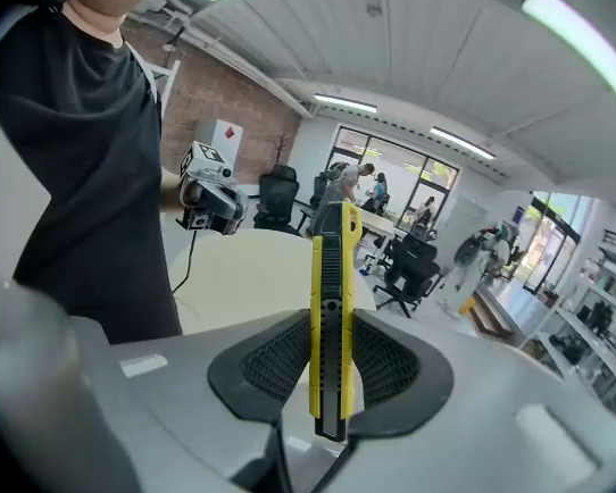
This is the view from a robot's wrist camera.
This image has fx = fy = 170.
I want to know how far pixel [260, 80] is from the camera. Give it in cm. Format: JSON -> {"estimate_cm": 228.0}
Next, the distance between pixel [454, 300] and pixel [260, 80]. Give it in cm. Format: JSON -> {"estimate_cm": 501.3}
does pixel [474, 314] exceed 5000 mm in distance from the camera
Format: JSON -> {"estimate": false}
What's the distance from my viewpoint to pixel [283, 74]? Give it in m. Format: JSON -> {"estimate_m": 2.341}
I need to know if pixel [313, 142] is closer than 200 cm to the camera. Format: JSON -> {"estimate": false}
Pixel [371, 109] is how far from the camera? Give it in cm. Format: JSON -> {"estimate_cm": 229.1}
